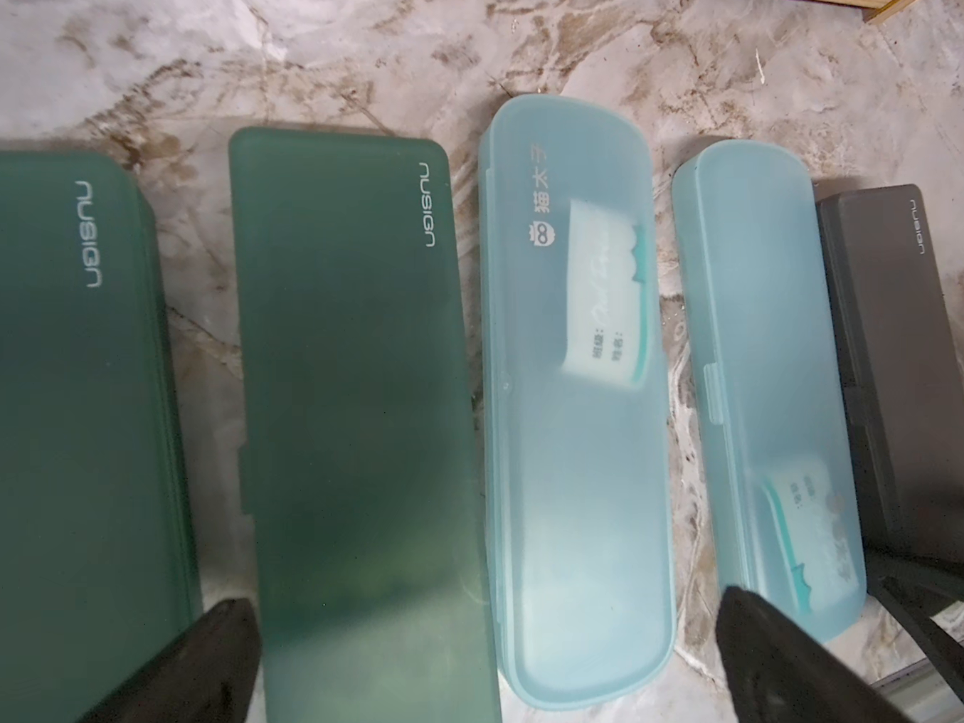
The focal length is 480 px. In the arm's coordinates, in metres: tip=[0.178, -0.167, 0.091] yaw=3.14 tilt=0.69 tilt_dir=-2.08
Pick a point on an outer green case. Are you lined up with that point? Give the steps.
Outer green case: pixel (361, 480)
Going straight down, the gripper lands at: (421, 545)
Offset right in the picture ≈ -0.018 m
Offset up in the picture ≈ 0.019 m
Picture right, in the arm's axes = (cos(yaw), sin(yaw)) = (cos(3.14), sin(3.14)) = (-1.000, 0.002)
Picture up, in the arm's axes = (-sin(yaw), cos(yaw)) = (-0.002, -1.000)
Move = offset right × picture right + offset up × picture up = -0.018 × (-1.000, 0.002) + 0.019 × (-0.002, -1.000) = (0.018, -0.019) m
Goal = tip + move = (0.178, -0.167) + (0.018, -0.019) = (0.196, -0.186) m
Length of the move = √(0.018² + (-0.019)²) = 0.026 m
Lined up (within 0.02 m)? 0.026 ≥ 0.02, so no
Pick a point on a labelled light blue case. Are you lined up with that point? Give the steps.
Labelled light blue case: pixel (760, 320)
Going straight down, the gripper lands at: (421, 545)
Offset right in the picture ≈ 0.158 m
Offset up in the picture ≈ 0.075 m
Picture right, in the arm's axes = (cos(yaw), sin(yaw)) = (cos(3.14), sin(3.14)) = (-1.000, 0.002)
Picture up, in the arm's axes = (-sin(yaw), cos(yaw)) = (-0.002, -1.000)
Move = offset right × picture right + offset up × picture up = 0.158 × (-1.000, 0.002) + 0.075 × (-0.002, -1.000) = (-0.158, -0.075) m
Goal = tip + move = (0.178, -0.167) + (-0.158, -0.075) = (0.020, -0.242) m
Length of the move = √((-0.158)² + (-0.075)²) = 0.175 m
Lined up (within 0.02 m)? 0.175 ≥ 0.02, so no
